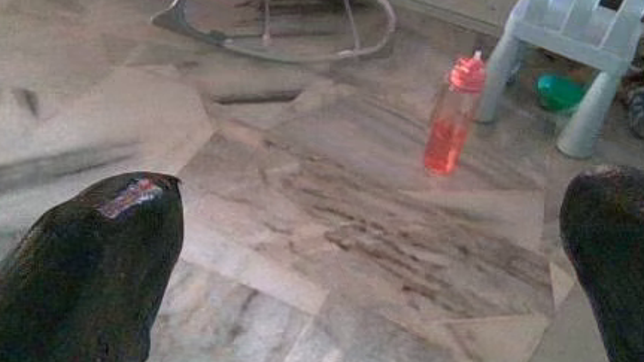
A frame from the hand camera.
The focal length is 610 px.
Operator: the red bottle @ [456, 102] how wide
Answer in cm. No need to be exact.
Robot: ~8 centimeters
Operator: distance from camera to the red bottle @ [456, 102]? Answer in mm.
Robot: ~1230 millimeters
